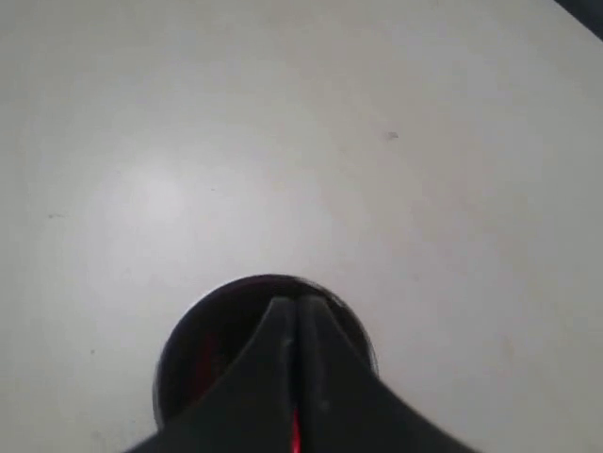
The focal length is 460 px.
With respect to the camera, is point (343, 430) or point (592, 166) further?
point (592, 166)

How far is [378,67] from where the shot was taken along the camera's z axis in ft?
1.096

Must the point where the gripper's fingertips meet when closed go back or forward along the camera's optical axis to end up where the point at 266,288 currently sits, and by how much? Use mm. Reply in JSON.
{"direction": "forward", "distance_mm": 40}

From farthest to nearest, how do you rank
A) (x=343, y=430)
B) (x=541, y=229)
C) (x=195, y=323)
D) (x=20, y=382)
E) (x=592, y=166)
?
(x=592, y=166), (x=541, y=229), (x=20, y=382), (x=195, y=323), (x=343, y=430)

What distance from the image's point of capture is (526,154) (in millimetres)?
288

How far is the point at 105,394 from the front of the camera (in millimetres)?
205

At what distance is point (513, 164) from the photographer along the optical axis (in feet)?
0.928

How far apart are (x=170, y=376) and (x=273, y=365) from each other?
76mm

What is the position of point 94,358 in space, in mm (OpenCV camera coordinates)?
(-94, 69, 214)

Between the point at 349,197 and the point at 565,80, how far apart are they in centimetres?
18.6

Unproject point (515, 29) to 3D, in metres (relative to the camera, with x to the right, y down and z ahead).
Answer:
(0.166, -0.135, 0.360)

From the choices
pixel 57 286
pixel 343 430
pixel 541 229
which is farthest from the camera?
pixel 541 229

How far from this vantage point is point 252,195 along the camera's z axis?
26.7cm

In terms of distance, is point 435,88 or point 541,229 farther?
point 435,88

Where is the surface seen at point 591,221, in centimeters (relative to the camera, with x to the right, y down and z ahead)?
(16.2, 0.8, 26.0)

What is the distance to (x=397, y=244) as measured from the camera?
250 mm

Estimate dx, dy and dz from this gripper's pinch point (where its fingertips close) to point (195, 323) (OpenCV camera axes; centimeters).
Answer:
(-3.4, 0.6, 3.3)

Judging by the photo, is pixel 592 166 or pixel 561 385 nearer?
pixel 561 385

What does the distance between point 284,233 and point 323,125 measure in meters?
0.085

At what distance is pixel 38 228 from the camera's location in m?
0.252

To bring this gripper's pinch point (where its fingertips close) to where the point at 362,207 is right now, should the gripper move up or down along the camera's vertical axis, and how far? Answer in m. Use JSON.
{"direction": "up", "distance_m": 0.031}

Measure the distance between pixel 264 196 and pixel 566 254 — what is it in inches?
6.52

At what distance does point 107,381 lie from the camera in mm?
208

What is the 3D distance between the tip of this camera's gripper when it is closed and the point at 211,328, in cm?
4.9

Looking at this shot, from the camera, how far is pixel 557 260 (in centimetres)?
24.6

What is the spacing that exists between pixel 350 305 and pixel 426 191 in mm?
86

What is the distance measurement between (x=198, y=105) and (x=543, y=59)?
24.8 centimetres
